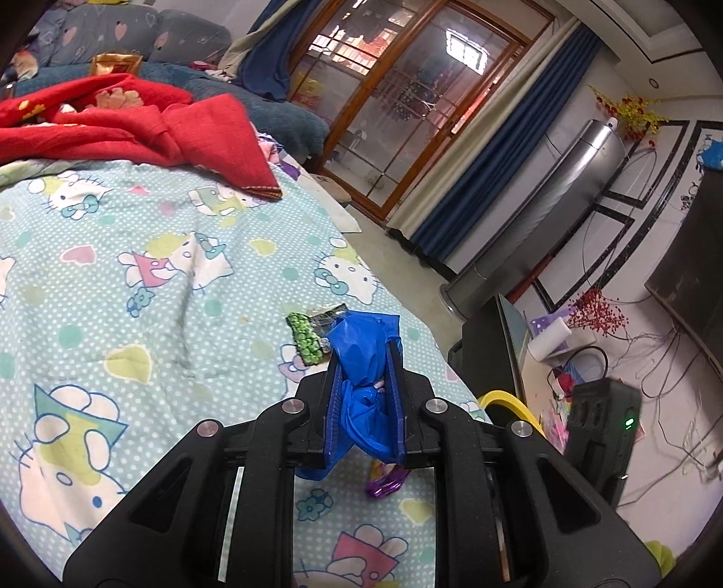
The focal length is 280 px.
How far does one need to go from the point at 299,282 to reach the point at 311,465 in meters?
0.249

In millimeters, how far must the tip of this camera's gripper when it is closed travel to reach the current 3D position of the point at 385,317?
24

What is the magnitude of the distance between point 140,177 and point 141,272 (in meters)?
0.169

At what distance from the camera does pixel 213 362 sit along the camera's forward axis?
0.579 feet

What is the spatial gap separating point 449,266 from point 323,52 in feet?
7.546

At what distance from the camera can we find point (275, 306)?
253 millimetres

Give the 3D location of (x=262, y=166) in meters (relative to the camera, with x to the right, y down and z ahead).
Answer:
(-0.143, -0.176, 0.358)

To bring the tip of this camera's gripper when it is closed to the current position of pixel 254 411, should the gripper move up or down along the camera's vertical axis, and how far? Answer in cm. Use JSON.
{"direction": "down", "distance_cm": 5.1}

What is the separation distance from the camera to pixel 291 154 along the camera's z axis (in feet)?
5.836

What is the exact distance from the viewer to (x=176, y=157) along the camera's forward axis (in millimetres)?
292

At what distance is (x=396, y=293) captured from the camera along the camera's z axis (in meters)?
1.650

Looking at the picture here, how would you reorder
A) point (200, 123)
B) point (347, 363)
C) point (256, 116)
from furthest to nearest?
point (256, 116)
point (200, 123)
point (347, 363)

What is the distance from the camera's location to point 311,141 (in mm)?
1912

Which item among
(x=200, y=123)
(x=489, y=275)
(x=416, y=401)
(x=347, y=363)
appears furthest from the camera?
(x=489, y=275)

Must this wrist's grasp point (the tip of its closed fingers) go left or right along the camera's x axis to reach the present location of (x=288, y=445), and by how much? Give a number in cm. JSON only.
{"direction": "left", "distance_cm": 1.9}

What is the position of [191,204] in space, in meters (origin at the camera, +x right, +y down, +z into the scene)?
(-0.201, -0.099, 0.274)

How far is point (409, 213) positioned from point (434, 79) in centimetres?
124.6

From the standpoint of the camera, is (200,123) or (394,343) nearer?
(394,343)

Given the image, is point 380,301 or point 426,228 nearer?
point 380,301

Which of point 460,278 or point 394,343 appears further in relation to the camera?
point 460,278

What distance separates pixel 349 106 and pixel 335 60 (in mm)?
552

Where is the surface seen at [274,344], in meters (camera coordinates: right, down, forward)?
(-0.073, 0.047, 0.223)

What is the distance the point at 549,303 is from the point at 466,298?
595 millimetres

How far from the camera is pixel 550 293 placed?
4.930ft

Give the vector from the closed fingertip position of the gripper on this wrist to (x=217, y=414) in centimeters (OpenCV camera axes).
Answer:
(-9.4, 4.7, 2.1)

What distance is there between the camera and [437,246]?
2.063 meters

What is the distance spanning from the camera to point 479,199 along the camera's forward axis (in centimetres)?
184.2
